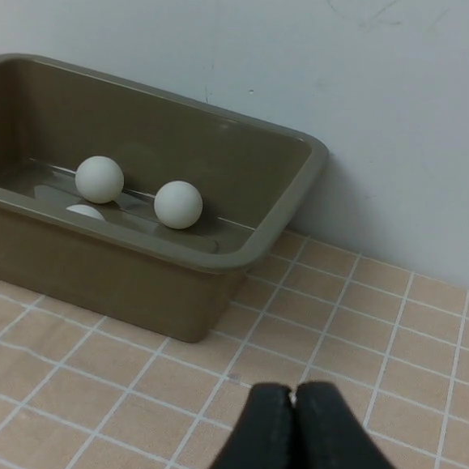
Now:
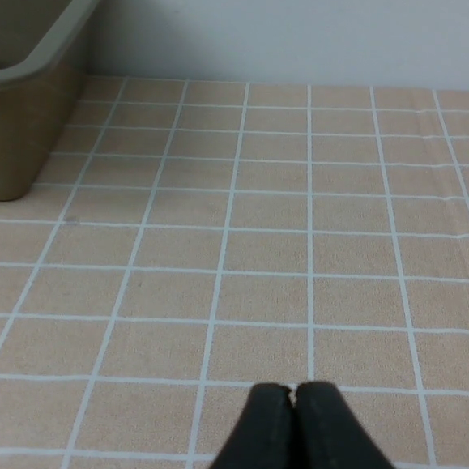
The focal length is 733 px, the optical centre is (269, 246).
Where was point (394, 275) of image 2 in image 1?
out of view
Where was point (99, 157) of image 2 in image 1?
[269, 317]
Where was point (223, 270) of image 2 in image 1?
out of view
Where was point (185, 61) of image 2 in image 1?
[363, 238]
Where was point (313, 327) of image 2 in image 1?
out of view
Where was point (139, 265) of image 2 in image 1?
hidden
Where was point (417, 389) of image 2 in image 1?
out of view
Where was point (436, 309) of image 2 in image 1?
out of view
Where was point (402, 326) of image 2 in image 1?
out of view
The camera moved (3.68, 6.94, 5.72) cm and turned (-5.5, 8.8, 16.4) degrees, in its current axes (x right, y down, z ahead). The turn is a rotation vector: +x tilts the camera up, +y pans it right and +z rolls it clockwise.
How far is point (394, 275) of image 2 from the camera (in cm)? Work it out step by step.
Match in image 1: out of view, so can't triangulate
Depth by eye ≈ 38.6 cm
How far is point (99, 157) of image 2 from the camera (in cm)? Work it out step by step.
Match in image 1: (269, 317)
Lens distortion: small
With the camera's turn undone = (269, 317) rotated by (5.5, -8.8, -16.4) degrees = (167, 261)
Disparity in y = 261 - 157 = 104 px
Pixels from centre = 261 - 246 = 15 px
Depth = (focal length × move down - pixels from centre × move ahead) / disparity = (733 × 6.94 - 15 × 5.72) / 104 = (5087.02 - 85.8) / 104 = 5001.22 / 104 = 48.1 cm
